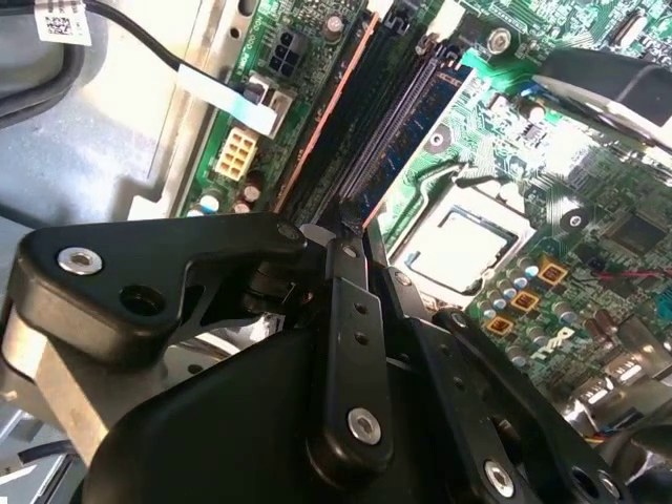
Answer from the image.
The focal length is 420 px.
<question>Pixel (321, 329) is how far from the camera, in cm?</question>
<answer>9</answer>
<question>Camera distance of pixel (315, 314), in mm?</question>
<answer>98</answer>
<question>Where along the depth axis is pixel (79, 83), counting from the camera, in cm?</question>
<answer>17</answer>
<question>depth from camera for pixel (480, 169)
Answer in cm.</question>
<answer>17</answer>
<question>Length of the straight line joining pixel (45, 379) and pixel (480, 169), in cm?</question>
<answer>16</answer>
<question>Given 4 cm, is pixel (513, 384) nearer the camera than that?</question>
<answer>No.</answer>
